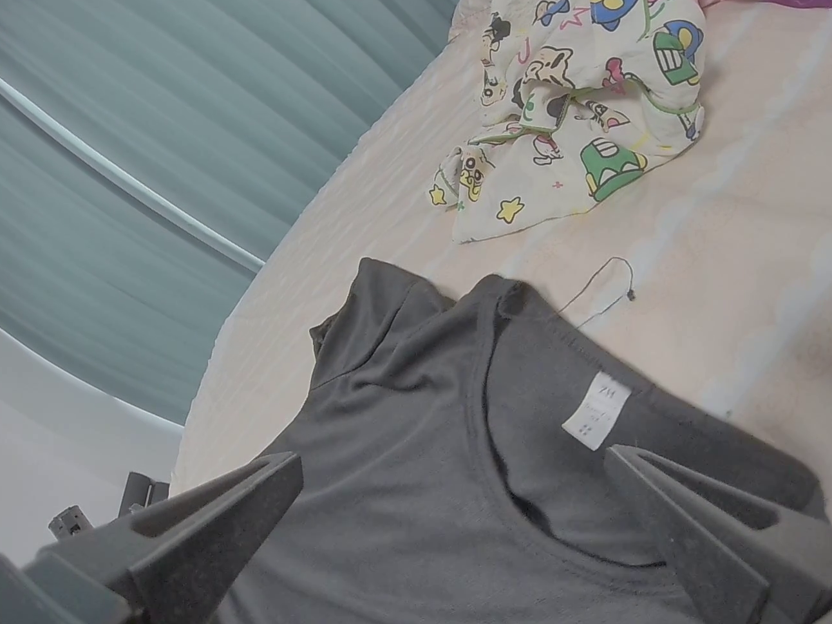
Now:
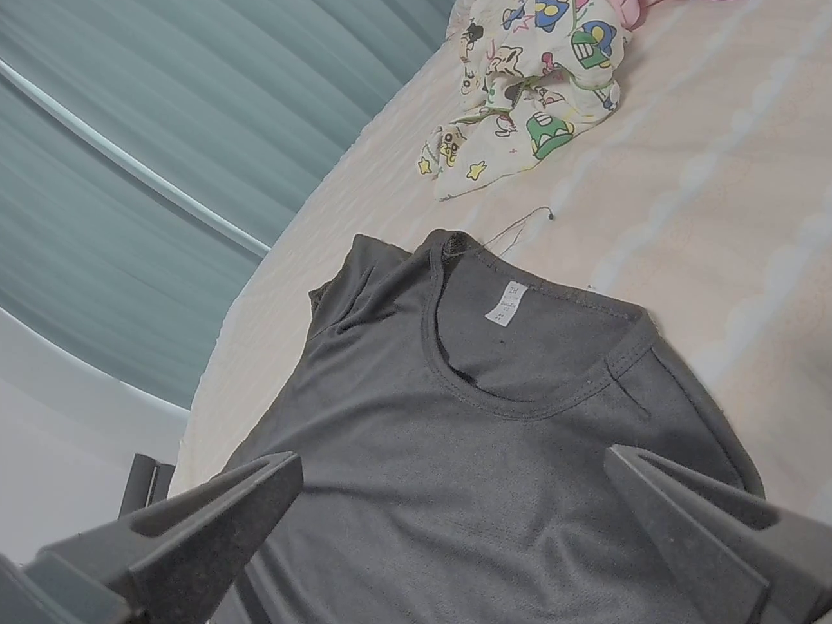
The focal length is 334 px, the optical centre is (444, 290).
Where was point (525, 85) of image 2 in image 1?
[571, 98]
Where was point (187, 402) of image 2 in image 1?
[181, 418]
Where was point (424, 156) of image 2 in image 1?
[437, 183]
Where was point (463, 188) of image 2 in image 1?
[493, 231]
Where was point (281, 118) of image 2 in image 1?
[274, 127]
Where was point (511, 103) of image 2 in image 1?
[555, 121]
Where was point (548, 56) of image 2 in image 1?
[615, 64]
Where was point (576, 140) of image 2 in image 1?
[649, 178]
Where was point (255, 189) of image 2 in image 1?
[248, 201]
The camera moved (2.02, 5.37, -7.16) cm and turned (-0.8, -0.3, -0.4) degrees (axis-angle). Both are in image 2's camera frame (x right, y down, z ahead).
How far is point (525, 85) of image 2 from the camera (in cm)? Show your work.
Match in image 1: (571, 98)
Lens distortion: too large to triangulate
Depth ~ 29.8 cm
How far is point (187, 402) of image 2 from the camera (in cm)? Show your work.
Match in image 1: (181, 418)
Lens distortion: too large to triangulate
Depth ~ 202.2 cm
